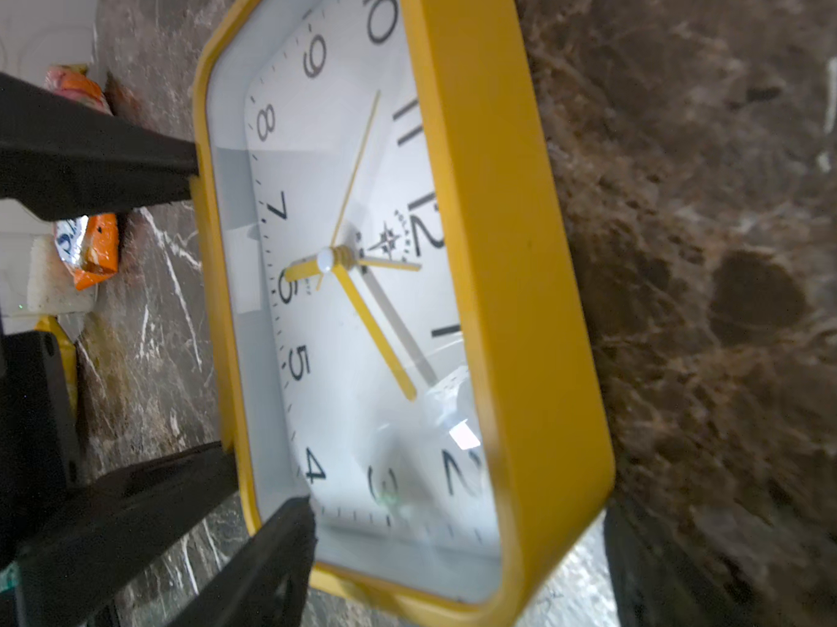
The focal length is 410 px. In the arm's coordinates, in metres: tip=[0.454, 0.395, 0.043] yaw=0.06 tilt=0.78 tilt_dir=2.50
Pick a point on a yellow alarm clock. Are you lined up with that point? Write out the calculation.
Yellow alarm clock: pixel (411, 400)
Spot straight below the gripper: (458, 518)
Offset right in the image ≈ -0.010 m
Offset up in the image ≈ 0.025 m
Image right, in the arm's axes = (cos(yaw), sin(yaw)) = (cos(0.06), sin(0.06)) = (0.998, 0.060)
Image up, in the arm's axes = (-sin(yaw), cos(yaw)) = (-0.060, 0.998)
Move = offset right × image right + offset up × image up = -0.010 × (0.998, 0.060) + 0.025 × (-0.060, 0.998) = (-0.011, 0.024) m
Goal = tip + move = (0.454, 0.395) + (-0.011, 0.024) = (0.443, 0.419) m
Length of the move = √((-0.011)² + 0.024²) = 0.026 m
Lined up (within 0.02 m)? 0.026 ≥ 0.02, so no
